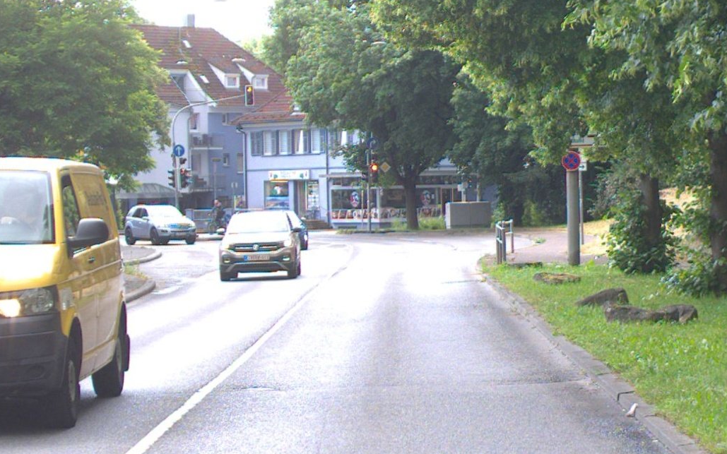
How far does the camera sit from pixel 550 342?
2709 centimetres

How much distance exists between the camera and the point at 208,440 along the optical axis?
1613 centimetres

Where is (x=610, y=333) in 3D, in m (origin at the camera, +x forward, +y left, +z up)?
(25.15, -2.57, -1.11)

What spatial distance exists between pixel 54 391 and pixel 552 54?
46.1 ft

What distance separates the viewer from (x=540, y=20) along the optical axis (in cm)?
3038

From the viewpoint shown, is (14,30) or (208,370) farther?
(14,30)

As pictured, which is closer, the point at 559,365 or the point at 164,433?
the point at 164,433

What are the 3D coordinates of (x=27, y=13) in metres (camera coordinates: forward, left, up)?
(49.93, 6.88, 4.34)

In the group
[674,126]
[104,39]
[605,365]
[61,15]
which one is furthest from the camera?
[61,15]

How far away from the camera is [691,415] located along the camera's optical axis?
16.4 metres

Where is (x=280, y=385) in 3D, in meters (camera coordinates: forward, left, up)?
(21.05, 0.72, -1.37)

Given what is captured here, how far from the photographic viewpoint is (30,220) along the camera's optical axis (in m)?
19.3

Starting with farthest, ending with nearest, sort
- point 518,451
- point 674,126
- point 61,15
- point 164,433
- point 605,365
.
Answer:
point 61,15
point 674,126
point 605,365
point 164,433
point 518,451

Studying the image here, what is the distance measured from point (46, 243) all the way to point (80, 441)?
7.02 ft

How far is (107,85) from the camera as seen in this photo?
49.9 metres

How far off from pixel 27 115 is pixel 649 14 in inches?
1269

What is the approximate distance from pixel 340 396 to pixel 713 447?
5.32 m

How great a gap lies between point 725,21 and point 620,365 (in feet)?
16.4

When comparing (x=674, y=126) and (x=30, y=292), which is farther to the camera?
(x=674, y=126)

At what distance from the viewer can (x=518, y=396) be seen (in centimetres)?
1939

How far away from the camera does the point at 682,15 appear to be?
18.7 meters

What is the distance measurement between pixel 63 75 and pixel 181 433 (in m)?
33.4

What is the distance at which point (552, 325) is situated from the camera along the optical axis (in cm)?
2962
